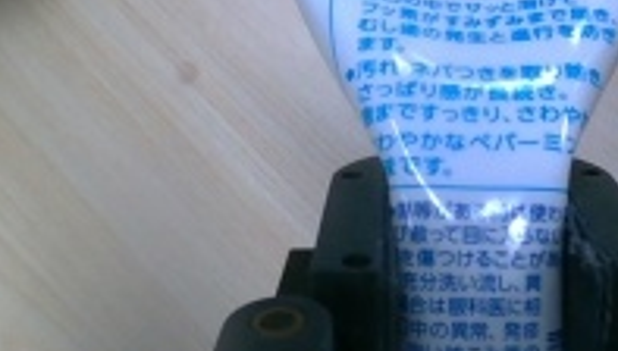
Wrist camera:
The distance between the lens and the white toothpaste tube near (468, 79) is 9 centimeters.
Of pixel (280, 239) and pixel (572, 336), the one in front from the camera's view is pixel (572, 336).
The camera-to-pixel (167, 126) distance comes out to 19 centimeters.
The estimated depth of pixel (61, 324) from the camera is 18 centimeters.
